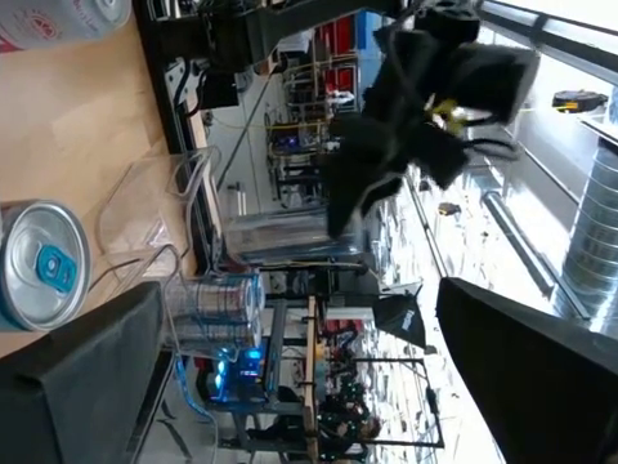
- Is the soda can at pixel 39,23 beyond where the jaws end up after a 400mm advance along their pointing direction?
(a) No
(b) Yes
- (a)
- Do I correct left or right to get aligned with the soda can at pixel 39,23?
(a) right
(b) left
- (b)
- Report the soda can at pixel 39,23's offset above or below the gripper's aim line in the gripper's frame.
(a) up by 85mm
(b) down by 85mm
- (a)
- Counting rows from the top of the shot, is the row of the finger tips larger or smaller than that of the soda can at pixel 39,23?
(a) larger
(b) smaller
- (a)
